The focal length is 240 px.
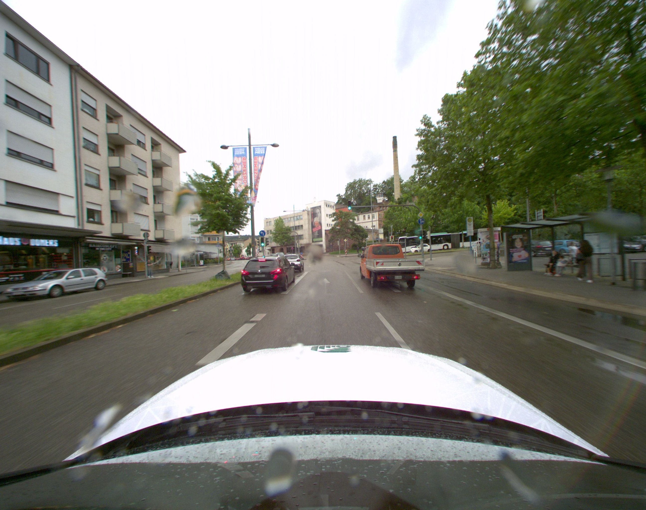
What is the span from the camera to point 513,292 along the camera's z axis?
9537 millimetres

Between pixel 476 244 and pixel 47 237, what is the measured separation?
36.5 m

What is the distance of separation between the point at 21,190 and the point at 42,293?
7918mm

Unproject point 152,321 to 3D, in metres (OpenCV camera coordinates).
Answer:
(-4.33, 1.65, 5.98)

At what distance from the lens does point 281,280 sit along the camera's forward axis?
922 centimetres

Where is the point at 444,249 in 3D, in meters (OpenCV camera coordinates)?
(18.53, -0.65, 38.26)

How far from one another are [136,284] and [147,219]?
433 inches

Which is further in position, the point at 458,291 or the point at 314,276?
the point at 314,276

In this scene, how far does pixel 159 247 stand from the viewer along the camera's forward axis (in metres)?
26.2

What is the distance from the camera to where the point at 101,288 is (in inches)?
583

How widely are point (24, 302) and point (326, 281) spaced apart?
47.1 feet

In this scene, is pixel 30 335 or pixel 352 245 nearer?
pixel 30 335

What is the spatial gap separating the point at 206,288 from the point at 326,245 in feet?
221

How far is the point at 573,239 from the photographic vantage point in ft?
38.5

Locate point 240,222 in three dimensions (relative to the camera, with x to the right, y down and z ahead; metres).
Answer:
(-4.84, -1.72, 13.42)

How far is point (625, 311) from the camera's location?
5.90m

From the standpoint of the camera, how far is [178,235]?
103 feet

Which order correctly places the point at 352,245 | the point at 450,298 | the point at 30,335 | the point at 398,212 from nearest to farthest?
the point at 30,335, the point at 450,298, the point at 398,212, the point at 352,245

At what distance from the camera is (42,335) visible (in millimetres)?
4369

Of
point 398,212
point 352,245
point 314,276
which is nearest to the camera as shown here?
point 314,276

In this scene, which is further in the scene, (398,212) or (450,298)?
(398,212)

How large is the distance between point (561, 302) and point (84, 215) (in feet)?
93.3

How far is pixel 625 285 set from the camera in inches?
343
